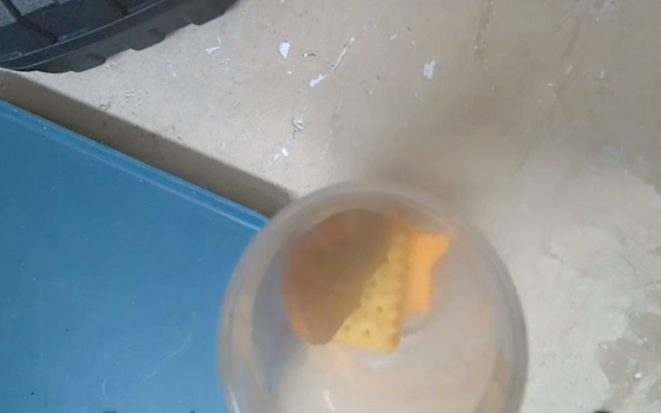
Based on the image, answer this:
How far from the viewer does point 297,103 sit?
0.225 meters

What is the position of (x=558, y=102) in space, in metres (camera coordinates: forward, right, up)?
(0.206, 0.106, 0.045)

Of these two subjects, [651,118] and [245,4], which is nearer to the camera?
[651,118]

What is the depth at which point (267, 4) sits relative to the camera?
0.746ft

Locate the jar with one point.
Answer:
[374, 381]

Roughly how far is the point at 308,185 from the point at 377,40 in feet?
0.241

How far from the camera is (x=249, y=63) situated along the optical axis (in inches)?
9.00

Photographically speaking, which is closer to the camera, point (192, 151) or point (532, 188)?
point (532, 188)

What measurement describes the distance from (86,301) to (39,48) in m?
0.113

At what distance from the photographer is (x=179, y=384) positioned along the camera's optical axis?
229 millimetres

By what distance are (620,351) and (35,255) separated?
0.923 feet

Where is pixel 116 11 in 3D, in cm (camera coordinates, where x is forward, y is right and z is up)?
(18.9, -8.7, 7.5)

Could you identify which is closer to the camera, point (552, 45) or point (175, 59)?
point (552, 45)

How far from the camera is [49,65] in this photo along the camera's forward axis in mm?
217

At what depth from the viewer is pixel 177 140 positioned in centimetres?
23.4

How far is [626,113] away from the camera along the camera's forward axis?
0.202m

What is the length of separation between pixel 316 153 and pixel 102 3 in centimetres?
10.6

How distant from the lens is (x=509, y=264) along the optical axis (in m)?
0.209
